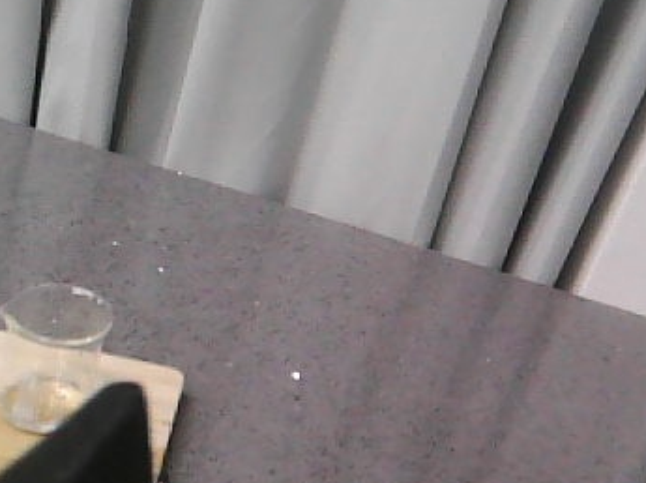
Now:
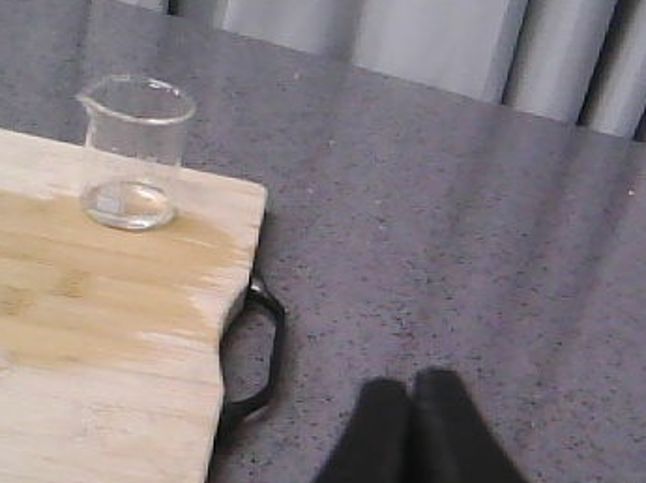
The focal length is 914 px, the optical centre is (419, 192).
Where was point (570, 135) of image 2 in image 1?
[493, 284]
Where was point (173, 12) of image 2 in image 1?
[115, 143]
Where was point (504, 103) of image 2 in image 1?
[433, 245]
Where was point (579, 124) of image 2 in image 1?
[503, 270]
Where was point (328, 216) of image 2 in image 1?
[244, 394]
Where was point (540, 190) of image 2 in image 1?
[457, 352]
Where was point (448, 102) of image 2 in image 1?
[378, 247]
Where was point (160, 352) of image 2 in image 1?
out of view
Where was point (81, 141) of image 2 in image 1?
[6, 314]
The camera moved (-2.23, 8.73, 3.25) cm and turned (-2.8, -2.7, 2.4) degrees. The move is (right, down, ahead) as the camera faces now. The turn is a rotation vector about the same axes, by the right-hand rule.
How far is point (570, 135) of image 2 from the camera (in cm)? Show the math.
Same point in image 1: (493, 284)
Lens distortion: small
With the camera's turn undone = (493, 284) rotated by (2.8, 2.7, -2.4) degrees = (539, 235)
Disparity in y = 235 - 135 = 100 px
Pixels from centre = 235 - 192 = 43 px
Depth = (focal length · move down - pixels from centre · move ahead) / disparity = (914 · 8.73 - 43 · 3.25) / 100 = (7979.22 - 139.75) / 100 = 7839.47 / 100 = 78.4 cm
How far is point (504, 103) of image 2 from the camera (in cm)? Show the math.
Same point in image 1: (433, 245)
Lens distortion: small
With the camera's turn undone = (433, 245) rotated by (2.8, 2.7, -2.4) degrees = (477, 199)
Disparity in y = 199 - 103 = 96 px
Pixels from centre = 199 - 192 = 7 px
Depth = (focal length · move down - pixels from centre · move ahead) / disparity = (914 · 8.73 - 7 · 3.25) / 96 = (7979.22 - 22.75) / 96 = 7956.47 / 96 = 82.9 cm
